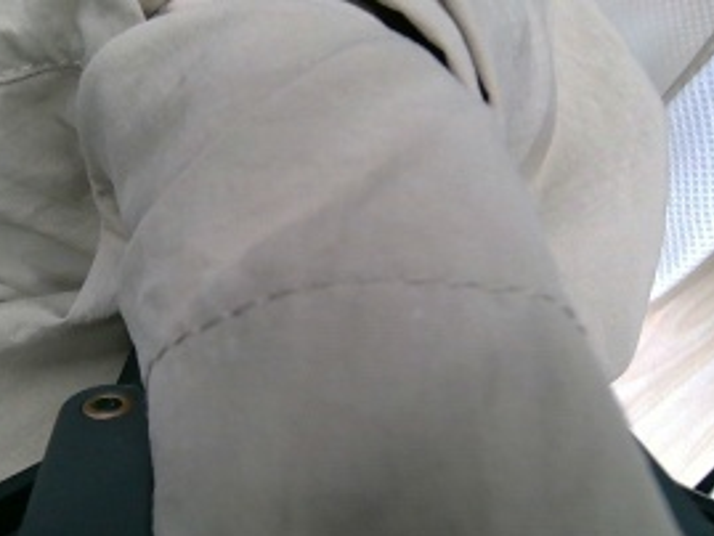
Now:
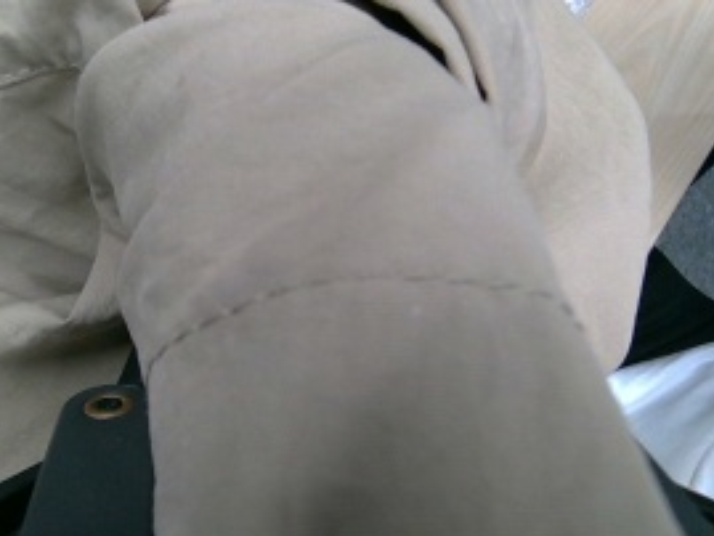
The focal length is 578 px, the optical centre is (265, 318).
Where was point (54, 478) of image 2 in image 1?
on the gripper
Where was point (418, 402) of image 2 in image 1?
moved
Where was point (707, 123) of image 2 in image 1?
out of view
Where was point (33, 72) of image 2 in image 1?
moved
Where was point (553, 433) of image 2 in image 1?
on the gripper
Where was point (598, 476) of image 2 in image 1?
on the gripper
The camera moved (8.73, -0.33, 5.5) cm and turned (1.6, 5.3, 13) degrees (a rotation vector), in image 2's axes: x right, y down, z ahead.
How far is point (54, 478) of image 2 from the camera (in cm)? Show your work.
Same point in image 1: it moves with the camera, so can't triangulate
Estimated depth ≈ 6.7 cm
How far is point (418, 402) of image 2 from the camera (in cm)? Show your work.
Same point in image 1: it moved, so can't triangulate
Estimated depth ≈ 5.8 cm
